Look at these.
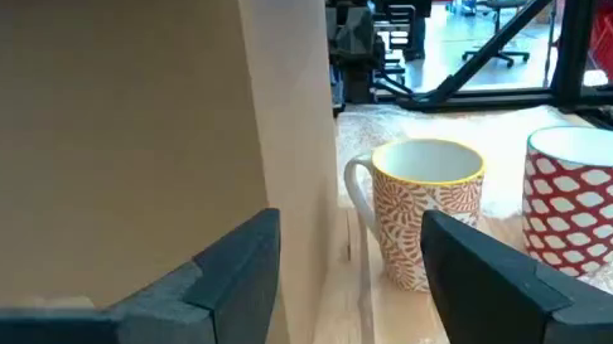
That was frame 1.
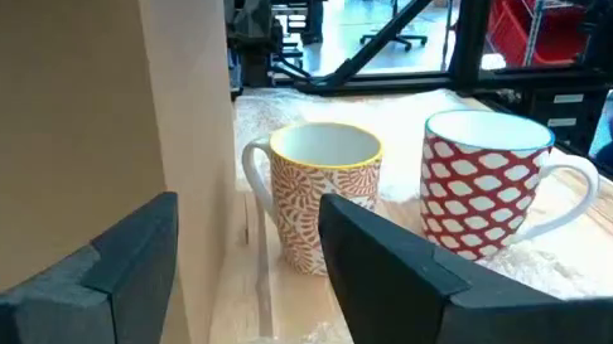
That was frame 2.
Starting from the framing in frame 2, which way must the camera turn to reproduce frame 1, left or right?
Left
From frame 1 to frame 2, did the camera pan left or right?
Right
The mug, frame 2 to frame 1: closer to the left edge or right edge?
Right edge
